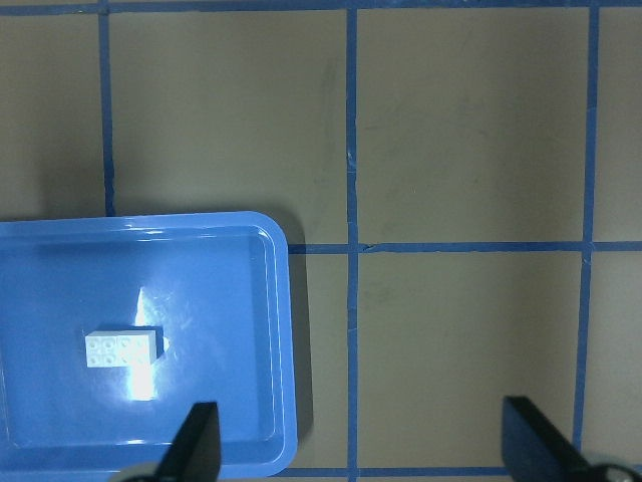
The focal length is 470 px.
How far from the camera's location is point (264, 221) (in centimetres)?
44.1

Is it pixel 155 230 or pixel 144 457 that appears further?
pixel 144 457

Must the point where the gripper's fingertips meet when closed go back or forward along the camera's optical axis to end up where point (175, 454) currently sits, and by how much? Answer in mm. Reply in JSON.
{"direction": "back", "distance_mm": 45}

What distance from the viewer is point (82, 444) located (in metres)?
0.493

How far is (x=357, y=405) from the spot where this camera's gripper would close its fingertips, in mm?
349

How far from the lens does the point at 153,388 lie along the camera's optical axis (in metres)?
0.487

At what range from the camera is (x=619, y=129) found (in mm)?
461

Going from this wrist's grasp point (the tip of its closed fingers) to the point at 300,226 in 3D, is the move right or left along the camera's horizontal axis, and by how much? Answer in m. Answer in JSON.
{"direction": "left", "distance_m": 0.035}

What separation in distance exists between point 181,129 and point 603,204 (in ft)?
1.408

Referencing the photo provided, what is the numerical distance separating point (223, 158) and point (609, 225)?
39.4 cm

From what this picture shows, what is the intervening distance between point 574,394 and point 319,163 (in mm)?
358

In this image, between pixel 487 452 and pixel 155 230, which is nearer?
pixel 155 230

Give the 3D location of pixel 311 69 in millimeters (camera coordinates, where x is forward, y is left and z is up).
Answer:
(457, 11, 168)

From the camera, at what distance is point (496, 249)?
1.552 ft

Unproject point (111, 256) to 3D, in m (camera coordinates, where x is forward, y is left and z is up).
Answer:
(0.474, 0.215, -0.016)

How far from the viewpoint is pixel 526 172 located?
465mm

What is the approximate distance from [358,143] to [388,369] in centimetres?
23.3

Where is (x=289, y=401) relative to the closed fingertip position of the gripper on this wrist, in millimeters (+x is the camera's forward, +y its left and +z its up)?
(299, 45, -100)

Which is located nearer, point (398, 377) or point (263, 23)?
point (263, 23)

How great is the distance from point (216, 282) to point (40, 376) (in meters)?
0.212

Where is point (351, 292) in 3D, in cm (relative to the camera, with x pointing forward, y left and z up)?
(47.7, -2.9, -5.3)

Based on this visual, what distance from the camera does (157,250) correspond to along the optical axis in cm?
47.3

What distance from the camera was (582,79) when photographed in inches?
17.97

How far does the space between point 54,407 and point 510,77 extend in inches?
22.64

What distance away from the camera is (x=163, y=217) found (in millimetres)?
439
